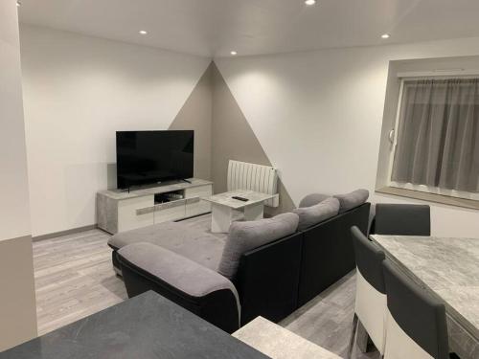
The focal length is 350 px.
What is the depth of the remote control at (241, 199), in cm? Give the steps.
Edge pixels: (231, 196), (248, 200)
Real size parallel to the image plane ≈ 23.0 cm
Size in pixels = √((248 − 231)² + (200 − 196)²) = 17 px
Distance from the camera = focal length × real size ÷ size in pixels = 350 × 23.0 ÷ 17 = 473.5 cm
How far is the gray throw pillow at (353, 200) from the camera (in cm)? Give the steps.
Edge pixels: (339, 203), (369, 195)
Real size parallel to the image plane ≈ 30.1 cm
Size in pixels = √((369 − 339)² + (203 − 195)²) = 31 px
Distance from the camera = focal length × real size ÷ size in pixels = 350 × 30.1 ÷ 31 = 339.8 cm
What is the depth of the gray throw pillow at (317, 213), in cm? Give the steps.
Edge pixels: (298, 219), (339, 205)
Real size parallel to the image plane ≈ 36.4 cm
Size in pixels = √((339 − 298)² + (219 − 205)²) = 43 px
Distance from the camera = focal length × real size ÷ size in pixels = 350 × 36.4 ÷ 43 = 296.3 cm
